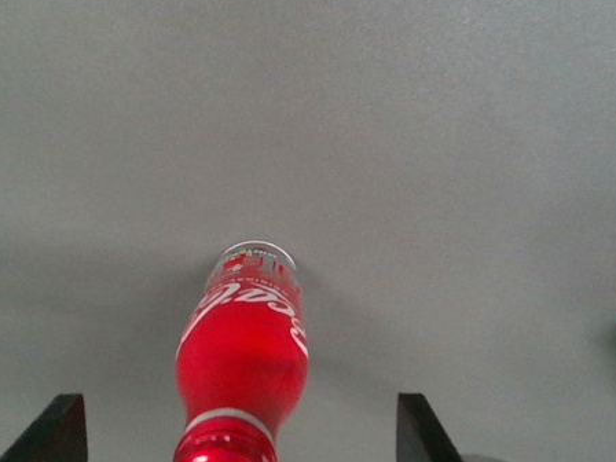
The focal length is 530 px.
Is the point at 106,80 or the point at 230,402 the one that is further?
the point at 106,80

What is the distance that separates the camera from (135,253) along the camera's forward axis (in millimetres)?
306

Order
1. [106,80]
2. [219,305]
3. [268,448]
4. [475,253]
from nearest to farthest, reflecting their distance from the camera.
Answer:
1. [268,448]
2. [219,305]
3. [106,80]
4. [475,253]

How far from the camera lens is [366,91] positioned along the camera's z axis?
0.966 ft

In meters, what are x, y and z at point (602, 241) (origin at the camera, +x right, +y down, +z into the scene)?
(0.170, 0.006, 0.318)

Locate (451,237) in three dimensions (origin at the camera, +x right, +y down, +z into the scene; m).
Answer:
(0.082, 0.003, 0.313)

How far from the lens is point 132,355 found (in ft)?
1.04

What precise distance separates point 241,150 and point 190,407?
16.2 centimetres

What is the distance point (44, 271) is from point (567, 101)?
1.034ft

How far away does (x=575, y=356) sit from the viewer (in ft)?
1.08

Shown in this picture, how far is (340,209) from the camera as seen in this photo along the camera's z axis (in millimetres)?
307

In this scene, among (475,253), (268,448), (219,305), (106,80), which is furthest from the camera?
(475,253)

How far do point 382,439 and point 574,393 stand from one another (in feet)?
0.39

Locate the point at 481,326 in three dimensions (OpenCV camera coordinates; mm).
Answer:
(103, 57, 324)

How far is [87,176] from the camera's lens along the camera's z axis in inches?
11.64

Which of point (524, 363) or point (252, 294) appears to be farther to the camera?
point (524, 363)

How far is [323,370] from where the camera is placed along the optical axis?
1.067ft

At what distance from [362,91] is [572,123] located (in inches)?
4.68

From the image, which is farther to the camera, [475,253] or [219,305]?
[475,253]

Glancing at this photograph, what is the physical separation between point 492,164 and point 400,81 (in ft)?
0.23

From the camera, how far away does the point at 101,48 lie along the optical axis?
28.3 centimetres

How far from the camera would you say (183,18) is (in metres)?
0.28

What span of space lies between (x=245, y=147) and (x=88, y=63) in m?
0.10
